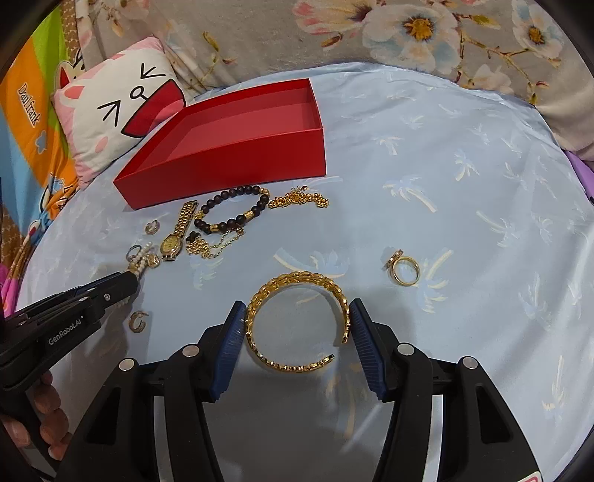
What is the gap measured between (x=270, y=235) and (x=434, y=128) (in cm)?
27.5

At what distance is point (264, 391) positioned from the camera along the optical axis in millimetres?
109

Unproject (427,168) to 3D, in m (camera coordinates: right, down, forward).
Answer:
(0.135, -0.085, 0.203)

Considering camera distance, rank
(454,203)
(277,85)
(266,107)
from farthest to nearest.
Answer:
(266,107)
(277,85)
(454,203)

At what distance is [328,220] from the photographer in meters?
0.177

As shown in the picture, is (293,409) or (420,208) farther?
(420,208)

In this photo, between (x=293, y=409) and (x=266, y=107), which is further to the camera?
(x=266, y=107)

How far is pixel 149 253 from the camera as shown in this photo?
0.605ft

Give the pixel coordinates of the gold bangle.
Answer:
[298, 320]

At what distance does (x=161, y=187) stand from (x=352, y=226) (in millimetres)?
199

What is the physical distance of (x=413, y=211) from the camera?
0.171m

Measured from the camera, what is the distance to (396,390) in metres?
0.061

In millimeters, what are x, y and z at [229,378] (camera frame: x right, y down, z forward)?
(-28, 52, 80)

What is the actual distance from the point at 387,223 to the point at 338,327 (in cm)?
8.9

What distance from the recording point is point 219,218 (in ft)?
0.647

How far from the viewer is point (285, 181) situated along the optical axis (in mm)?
213

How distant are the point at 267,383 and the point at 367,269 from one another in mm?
94

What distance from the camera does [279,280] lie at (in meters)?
0.140
